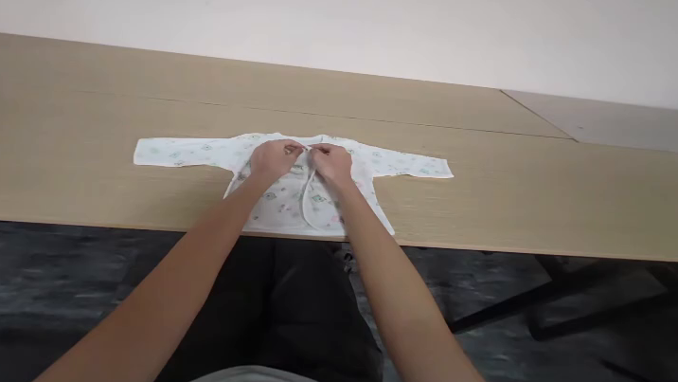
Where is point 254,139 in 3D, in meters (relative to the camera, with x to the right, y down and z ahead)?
(-0.160, -0.125, 0.534)

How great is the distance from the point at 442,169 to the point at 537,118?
0.638 m

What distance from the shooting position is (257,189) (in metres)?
0.409

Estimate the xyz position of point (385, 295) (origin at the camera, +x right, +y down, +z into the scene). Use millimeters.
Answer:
(46, 138, 359)

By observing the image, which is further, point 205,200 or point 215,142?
point 215,142

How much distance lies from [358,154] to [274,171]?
0.647 feet

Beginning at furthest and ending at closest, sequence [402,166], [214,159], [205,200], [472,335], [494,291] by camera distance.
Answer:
[494,291] → [472,335] → [402,166] → [214,159] → [205,200]

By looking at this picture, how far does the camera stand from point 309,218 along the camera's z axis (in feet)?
1.434

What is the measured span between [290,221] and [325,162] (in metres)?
0.127

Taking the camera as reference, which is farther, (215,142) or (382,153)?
(382,153)

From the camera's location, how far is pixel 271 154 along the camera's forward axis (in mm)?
461

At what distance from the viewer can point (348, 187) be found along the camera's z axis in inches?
17.52

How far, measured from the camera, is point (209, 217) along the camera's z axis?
33.8 cm

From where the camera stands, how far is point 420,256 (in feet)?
4.670

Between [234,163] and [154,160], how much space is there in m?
0.129

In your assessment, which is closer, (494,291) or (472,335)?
(472,335)

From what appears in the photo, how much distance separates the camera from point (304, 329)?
54.0cm

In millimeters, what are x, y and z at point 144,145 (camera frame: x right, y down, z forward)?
(-334, -98, 465)

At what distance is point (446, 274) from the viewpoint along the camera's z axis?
1.411 m

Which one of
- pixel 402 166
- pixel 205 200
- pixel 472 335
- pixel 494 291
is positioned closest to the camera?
pixel 205 200

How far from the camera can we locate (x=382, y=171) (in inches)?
21.85

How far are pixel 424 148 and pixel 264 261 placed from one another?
0.454 meters

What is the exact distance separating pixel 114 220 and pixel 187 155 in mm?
163
